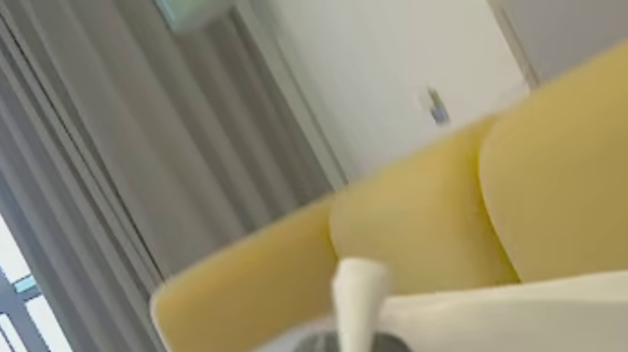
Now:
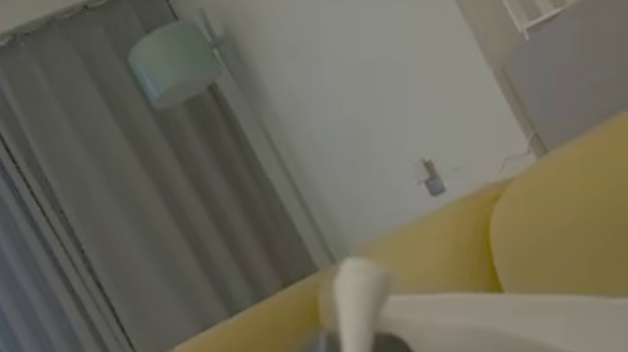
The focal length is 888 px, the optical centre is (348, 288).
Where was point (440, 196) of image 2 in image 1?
[442, 125]
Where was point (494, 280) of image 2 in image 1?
[484, 217]
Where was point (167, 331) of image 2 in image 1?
[188, 249]
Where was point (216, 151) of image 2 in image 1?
[235, 75]
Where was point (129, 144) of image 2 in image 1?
[151, 67]
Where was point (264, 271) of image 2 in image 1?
[280, 189]
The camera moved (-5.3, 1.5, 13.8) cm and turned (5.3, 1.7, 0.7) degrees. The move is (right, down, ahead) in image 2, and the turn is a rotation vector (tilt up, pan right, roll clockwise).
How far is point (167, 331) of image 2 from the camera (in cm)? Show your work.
Match in image 1: (188, 249)
Lens distortion: small
Corrected for the turn = (188, 249) rotated by (-5.3, -1.7, -0.7) degrees = (161, 333)
Shift in x = 161 - 167 = -6 px, too small to triangulate
Depth ≈ 349.0 cm
